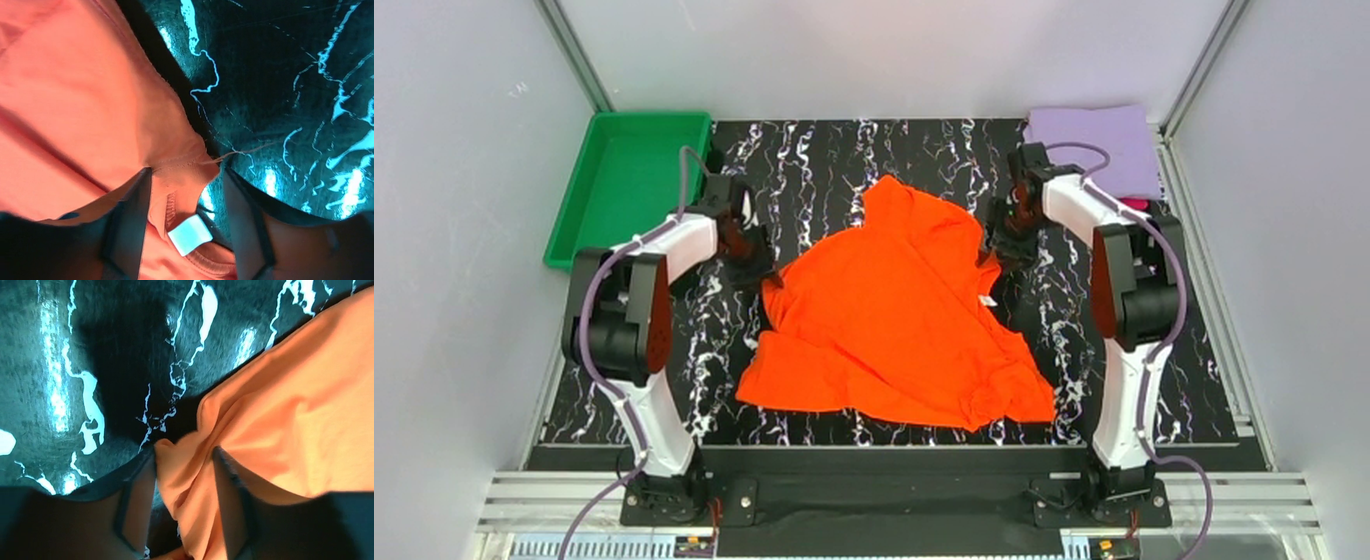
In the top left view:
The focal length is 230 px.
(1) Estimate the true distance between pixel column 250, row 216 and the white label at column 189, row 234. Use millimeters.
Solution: approx 121 millimeters
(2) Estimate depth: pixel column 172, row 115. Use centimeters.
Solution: Approximately 12.2 centimeters.
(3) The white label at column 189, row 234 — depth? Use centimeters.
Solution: I'd estimate 18.8 centimeters.
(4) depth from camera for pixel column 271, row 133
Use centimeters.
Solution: Roughly 12.9 centimeters from the viewpoint.
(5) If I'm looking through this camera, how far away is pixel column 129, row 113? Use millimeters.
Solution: 133 millimeters.
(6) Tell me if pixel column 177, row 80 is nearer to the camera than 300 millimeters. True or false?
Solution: true
